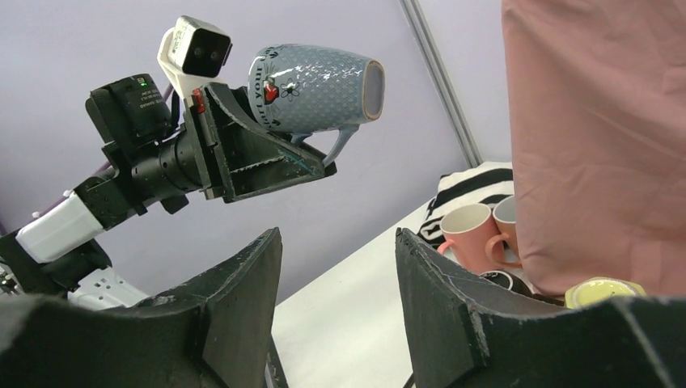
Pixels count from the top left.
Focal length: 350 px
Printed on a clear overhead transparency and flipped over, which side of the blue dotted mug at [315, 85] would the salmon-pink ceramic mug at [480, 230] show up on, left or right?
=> left
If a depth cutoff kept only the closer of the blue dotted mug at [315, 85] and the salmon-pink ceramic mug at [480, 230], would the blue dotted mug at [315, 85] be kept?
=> yes
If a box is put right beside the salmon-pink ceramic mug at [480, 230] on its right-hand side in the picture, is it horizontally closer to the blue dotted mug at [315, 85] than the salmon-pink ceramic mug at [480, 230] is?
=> no
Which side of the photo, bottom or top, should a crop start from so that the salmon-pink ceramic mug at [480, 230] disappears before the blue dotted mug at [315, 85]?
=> bottom
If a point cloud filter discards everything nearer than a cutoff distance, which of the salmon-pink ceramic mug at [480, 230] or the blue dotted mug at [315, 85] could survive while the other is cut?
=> the salmon-pink ceramic mug
